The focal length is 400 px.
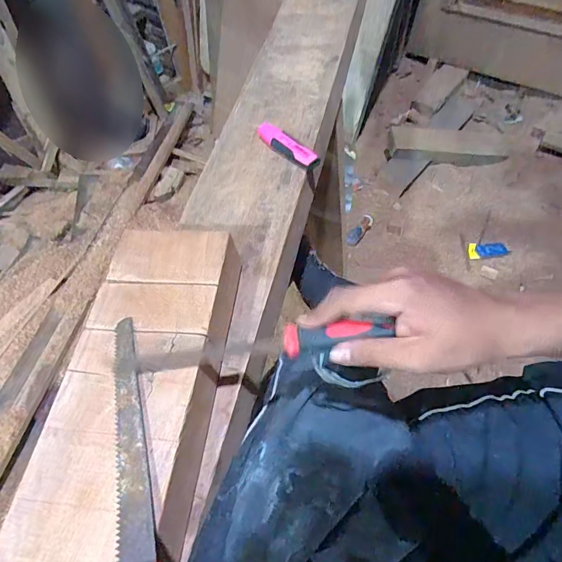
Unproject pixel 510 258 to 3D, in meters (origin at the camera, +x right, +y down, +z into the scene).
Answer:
(0.723, -0.070, 1.249)

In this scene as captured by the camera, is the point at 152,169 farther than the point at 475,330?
Yes

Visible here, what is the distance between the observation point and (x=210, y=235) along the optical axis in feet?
1.299

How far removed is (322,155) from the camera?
2.544 feet

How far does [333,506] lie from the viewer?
28.7 centimetres

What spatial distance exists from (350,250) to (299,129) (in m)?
0.781

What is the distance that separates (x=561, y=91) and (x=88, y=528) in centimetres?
198.0

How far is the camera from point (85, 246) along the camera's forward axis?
1111 millimetres

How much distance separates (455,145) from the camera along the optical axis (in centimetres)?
145.2

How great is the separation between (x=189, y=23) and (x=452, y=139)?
1200mm

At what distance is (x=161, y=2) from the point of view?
170.1 centimetres

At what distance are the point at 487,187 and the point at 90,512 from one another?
1.511 m

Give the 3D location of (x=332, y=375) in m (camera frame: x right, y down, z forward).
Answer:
(0.042, 0.078, 0.325)

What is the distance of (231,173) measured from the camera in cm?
52.6

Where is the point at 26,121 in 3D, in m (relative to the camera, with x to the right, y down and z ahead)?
(-0.829, -0.518, 1.288)

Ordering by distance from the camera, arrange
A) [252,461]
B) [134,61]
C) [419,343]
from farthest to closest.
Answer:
[134,61], [252,461], [419,343]

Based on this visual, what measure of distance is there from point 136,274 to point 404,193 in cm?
123.6

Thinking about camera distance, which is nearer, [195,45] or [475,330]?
[475,330]

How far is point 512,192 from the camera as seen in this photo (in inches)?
54.93

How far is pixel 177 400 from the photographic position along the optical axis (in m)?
0.315

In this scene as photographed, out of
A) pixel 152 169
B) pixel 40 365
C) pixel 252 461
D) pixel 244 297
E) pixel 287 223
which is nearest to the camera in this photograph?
pixel 252 461

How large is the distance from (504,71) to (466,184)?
0.644m

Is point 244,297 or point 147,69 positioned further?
point 147,69
